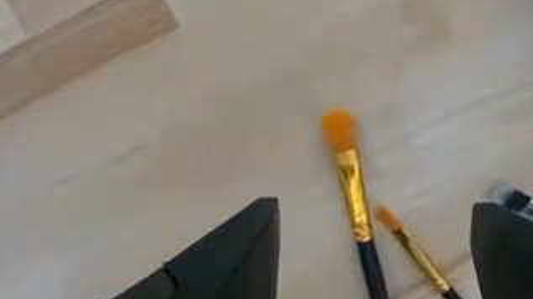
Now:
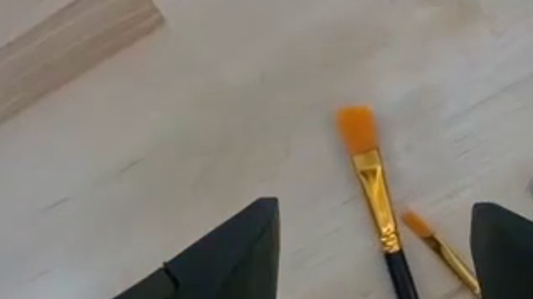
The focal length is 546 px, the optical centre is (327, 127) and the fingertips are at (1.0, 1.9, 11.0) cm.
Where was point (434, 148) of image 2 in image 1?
[406, 151]
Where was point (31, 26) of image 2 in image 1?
[59, 20]
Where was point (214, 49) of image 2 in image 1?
[218, 53]
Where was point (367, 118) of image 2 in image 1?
[348, 121]
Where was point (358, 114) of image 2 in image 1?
[341, 118]
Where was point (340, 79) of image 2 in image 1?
[325, 86]
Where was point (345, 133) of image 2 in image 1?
[328, 134]
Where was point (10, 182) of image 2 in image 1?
[26, 159]
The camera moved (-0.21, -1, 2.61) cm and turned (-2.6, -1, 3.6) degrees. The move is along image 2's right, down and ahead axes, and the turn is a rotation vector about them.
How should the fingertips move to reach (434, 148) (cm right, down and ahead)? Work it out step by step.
Same point in image 1: (406, 151)
Lens distortion: small
Corrected for the turn = (406, 151) rotated by (2.6, 1, -3.6) degrees = (416, 121)
Shift in y = 121 − 148 = -27 px
Pixels from centre = 121 − 127 = -6 px
Depth = (focal length × move down − pixels from centre × move ahead) / shift = (546 × (-1) − (-6) × 2.61) / (-27) = (-546 − (-15.66)) / (-27) = -530.34 / (-27) = 19.6 cm
Right of the camera = (x − centre x) × depth / focal length = (434 − 327) × 19.6 / 546 = 3.8 cm
Down from the camera = (y − centre y) × depth / focal length = (148 − 127) × 19.6 / 546 = 0.8 cm
From the fingertips = (right, down, depth) − fingertips = (3.8, 0.8, 19.6) − (1.0, 1.9, 11.0) = (2.8, -1.1, 8.6) cm
Between the fingers? no
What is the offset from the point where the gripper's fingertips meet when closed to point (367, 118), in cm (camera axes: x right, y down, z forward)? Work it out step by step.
Same point in image 1: (348, 121)
Lens distortion: small
Corrected for the turn = (348, 121) rotated by (2.6, 1, -3.6) degrees = (356, 95)
Shift in y = 95 − 118 = -23 px
Pixels from centre = 95 − 127 = -32 px
Depth = (focal length × move down − pixels from centre × move ahead) / shift = (546 × (-1) − (-32) × 2.61) / (-23) = (-546 − (-83.52)) / (-23) = -462.48 / (-23) = 20.1 cm
Right of the camera = (x − centre x) × depth / focal length = (367 − 327) × 20.1 / 546 = 1.5 cm
Down from the camera = (y − centre y) × depth / focal length = (118 − 127) × 20.1 / 546 = -0.3 cm
From the fingertips = (right, down, depth) − fingertips = (1.5, -0.3, 20.1) − (1.0, 1.9, 11.0) = (0.5, -2.2, 9.1) cm
Between the fingers? no
